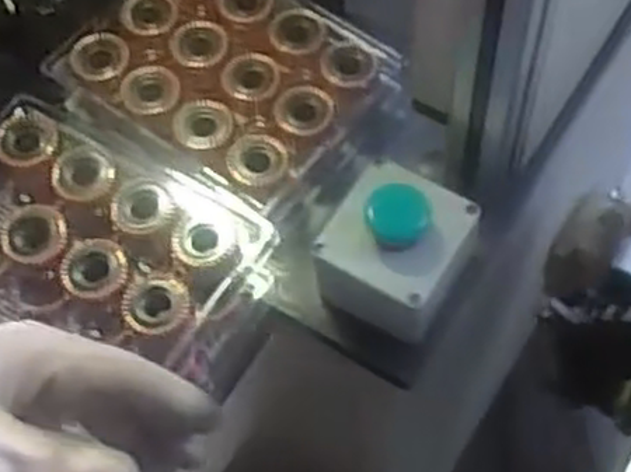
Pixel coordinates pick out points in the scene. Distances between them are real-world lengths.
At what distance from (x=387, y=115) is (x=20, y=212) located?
0.26 meters

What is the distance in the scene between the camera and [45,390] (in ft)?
1.43

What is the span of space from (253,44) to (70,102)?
0.422 feet

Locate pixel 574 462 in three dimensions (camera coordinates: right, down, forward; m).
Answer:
(0.348, 0.306, 1.343)

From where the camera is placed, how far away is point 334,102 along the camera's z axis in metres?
0.68

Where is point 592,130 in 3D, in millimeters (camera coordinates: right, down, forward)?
(306, -117, 1109)

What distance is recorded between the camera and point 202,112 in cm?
66.9

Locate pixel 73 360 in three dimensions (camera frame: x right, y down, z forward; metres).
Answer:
(-0.100, 0.052, 0.436)

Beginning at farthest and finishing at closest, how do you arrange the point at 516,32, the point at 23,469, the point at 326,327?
the point at 326,327 → the point at 516,32 → the point at 23,469

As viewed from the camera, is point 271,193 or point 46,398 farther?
point 271,193

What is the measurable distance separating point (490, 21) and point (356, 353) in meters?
0.22

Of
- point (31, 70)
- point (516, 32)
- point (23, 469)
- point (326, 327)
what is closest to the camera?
point (23, 469)

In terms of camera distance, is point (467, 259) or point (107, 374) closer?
point (107, 374)

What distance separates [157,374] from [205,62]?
0.982 ft

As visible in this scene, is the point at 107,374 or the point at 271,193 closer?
the point at 107,374

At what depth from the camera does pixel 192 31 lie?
699 mm

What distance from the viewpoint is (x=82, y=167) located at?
0.64m

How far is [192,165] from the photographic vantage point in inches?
25.95

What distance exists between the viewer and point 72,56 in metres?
0.70

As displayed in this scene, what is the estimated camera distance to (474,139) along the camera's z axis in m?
0.67

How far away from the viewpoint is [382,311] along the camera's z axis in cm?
64.0

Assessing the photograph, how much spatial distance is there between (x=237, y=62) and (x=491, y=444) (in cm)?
86.5

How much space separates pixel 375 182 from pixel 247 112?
0.11 meters
